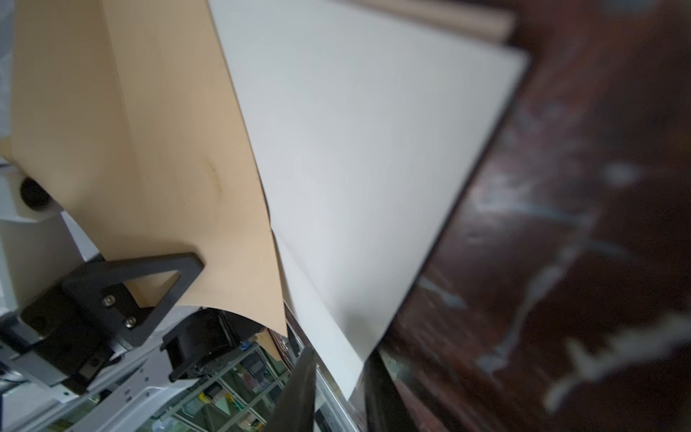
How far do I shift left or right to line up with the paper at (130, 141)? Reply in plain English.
The sideways correction needed to align the end effector with the paper at (130, 141) is 13.1 cm to the left.

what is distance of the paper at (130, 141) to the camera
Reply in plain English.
The paper at (130, 141) appears at a camera distance of 15.2 cm.

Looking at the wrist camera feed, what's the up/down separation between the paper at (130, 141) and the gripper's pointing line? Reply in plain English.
For the arm to point straight at the paper at (130, 141), its up/down shift in the gripper's own frame is 6.0 cm up.

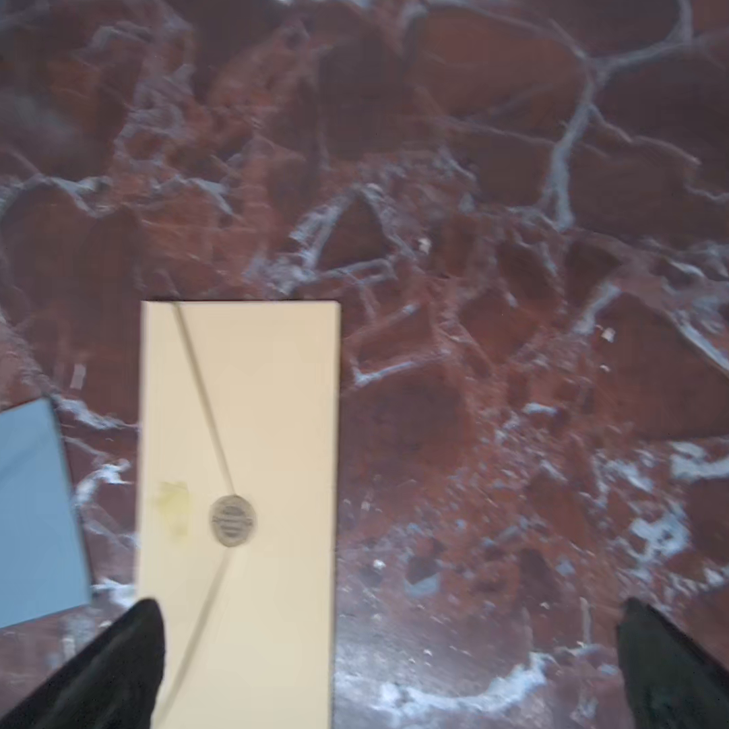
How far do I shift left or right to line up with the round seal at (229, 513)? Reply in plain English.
The sideways correction needed to align the end effector with the round seal at (229, 513) is 8.8 cm to the left.

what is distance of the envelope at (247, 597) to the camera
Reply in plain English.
The envelope at (247, 597) appears at a camera distance of 24.4 cm.

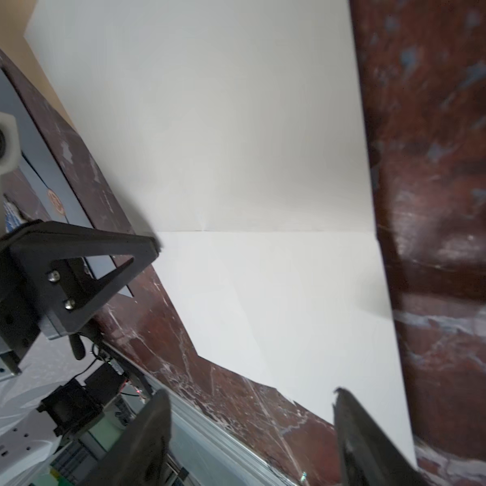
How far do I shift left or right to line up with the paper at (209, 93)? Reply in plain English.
The sideways correction needed to align the end effector with the paper at (209, 93) is 1.8 cm to the left.

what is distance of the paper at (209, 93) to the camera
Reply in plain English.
The paper at (209, 93) appears at a camera distance of 11.2 cm.

